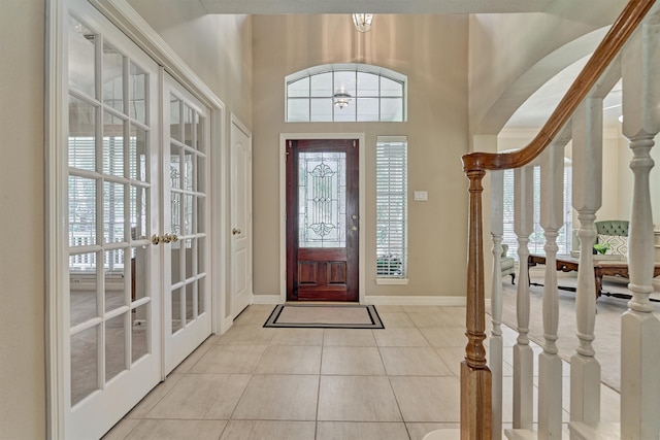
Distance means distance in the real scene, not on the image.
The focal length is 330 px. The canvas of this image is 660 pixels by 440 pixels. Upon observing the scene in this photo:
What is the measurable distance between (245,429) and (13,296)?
3.62ft

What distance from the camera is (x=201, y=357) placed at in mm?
2387

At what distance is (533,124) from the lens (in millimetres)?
5777

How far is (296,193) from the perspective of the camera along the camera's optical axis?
4023 mm

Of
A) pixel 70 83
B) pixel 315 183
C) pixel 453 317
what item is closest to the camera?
pixel 70 83

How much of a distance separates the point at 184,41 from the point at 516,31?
106 inches

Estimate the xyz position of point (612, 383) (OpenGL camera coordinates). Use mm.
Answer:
(1726, -1003, -2020)

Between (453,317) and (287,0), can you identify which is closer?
(287,0)

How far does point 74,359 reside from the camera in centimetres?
138

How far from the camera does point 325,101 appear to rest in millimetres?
4082

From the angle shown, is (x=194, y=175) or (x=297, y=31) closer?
(x=194, y=175)

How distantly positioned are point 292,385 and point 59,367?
3.88 ft

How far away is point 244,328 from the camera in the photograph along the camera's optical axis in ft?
9.97

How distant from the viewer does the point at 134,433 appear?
1549 mm

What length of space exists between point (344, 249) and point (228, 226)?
60.7 inches

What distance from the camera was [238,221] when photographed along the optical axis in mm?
3369

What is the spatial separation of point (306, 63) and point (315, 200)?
1637mm

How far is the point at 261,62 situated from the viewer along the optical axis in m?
3.93

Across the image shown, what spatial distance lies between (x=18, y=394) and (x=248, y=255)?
268 cm

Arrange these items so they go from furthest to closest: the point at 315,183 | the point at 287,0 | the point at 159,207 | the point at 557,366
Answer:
1. the point at 315,183
2. the point at 287,0
3. the point at 159,207
4. the point at 557,366

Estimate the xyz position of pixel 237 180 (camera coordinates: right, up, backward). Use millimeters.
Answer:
(-939, 399, -3359)

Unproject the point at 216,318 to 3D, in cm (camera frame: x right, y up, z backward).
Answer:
(-97, -85, -282)
